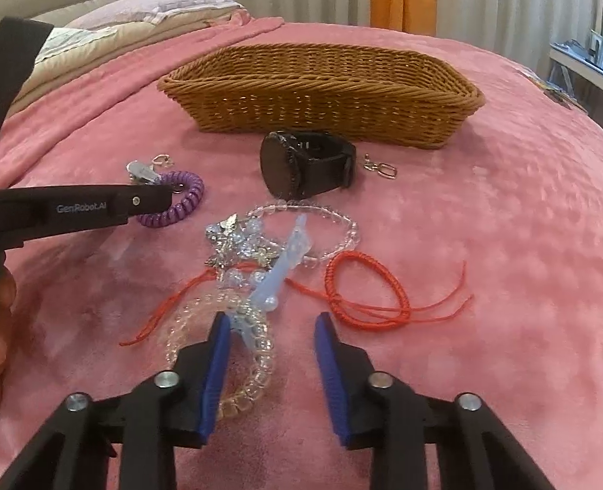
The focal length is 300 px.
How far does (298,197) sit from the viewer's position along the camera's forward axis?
0.19 metres

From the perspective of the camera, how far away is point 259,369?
0.11 meters

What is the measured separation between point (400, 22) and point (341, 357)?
6.684 feet

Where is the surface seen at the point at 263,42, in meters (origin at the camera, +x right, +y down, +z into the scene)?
(-0.089, -0.550, 0.691)

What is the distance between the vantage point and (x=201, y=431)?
0.197 feet

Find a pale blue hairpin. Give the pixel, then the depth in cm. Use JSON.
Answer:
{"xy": [280, 268], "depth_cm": 13.9}

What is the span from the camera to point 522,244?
16.2 cm

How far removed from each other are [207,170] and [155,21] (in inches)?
31.86

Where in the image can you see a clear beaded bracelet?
(225, 352)

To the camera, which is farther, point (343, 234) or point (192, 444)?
point (343, 234)

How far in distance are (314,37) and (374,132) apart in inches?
28.74

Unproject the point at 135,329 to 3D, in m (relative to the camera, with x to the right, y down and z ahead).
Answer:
(-0.078, 0.040, 0.125)

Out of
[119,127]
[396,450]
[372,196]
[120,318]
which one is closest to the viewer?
[396,450]

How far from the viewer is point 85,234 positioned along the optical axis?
17.3 centimetres

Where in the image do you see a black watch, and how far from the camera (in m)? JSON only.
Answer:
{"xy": [304, 171], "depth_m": 0.174}

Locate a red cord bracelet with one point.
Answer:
(369, 288)

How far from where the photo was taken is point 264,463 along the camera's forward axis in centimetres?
8.8

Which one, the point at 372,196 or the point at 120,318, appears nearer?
the point at 120,318

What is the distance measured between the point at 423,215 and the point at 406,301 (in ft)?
0.22

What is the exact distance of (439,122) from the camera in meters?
0.21

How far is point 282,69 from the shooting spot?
345 mm
